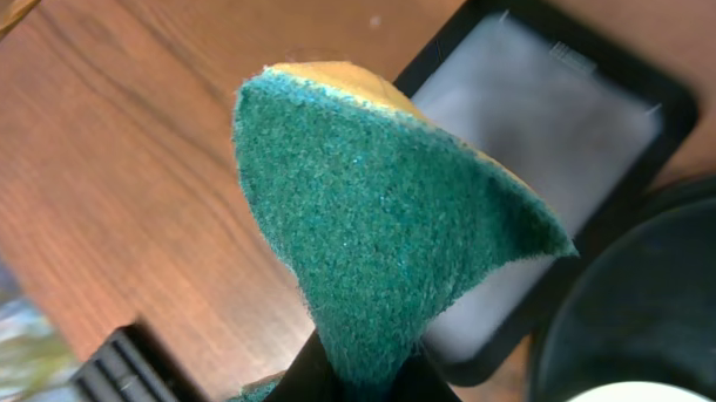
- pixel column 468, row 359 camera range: 28 cm
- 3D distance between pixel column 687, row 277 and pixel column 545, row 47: 21 cm
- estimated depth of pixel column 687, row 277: 27 cm
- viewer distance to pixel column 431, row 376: 6 cm
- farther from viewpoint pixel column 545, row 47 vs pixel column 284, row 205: pixel column 545, row 47
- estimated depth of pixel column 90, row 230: 36 cm
